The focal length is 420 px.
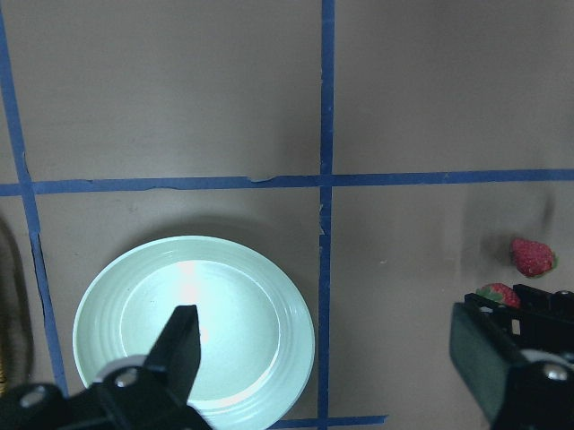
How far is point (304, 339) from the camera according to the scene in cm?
35.8

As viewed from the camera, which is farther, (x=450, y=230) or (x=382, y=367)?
(x=382, y=367)

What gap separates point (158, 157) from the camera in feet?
1.08

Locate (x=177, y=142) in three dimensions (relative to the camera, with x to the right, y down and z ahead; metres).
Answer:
(-0.092, -0.056, 0.328)

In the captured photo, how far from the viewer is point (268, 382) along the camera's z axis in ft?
1.23

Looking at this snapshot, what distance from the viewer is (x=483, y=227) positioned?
0.36 metres

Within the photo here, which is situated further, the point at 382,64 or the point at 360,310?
the point at 360,310

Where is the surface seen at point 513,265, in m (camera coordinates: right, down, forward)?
(0.195, 0.046, 0.372)

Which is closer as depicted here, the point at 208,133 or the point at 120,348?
the point at 208,133

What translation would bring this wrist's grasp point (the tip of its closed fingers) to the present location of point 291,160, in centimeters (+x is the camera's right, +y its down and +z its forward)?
(-1.4, -8.1, 17.7)

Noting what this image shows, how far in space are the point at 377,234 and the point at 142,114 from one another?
21.2 cm

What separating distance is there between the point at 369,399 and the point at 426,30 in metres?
0.33

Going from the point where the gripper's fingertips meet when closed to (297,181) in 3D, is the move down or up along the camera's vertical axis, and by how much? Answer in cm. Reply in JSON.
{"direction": "up", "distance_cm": 6.5}

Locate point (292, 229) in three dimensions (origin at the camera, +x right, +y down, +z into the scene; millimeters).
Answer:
(-1, 13, 351)

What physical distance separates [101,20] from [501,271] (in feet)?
1.26

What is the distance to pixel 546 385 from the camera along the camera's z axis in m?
0.10

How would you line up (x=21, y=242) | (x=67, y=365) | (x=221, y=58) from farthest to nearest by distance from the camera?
(x=67, y=365)
(x=21, y=242)
(x=221, y=58)

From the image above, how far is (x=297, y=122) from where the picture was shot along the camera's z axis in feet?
1.08

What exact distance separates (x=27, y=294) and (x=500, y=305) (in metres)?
0.37

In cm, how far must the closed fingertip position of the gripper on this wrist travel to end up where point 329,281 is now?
20.8

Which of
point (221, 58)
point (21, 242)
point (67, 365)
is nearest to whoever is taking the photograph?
point (221, 58)

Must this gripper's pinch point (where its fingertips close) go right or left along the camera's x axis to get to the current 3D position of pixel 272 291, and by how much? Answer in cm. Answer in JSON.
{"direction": "left", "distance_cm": 3.0}

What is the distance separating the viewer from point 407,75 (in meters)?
0.33

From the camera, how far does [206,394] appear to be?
37.9 cm

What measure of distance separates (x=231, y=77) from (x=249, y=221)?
0.12 meters

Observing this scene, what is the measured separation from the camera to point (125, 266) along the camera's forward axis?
332mm

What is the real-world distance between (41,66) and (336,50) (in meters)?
0.22
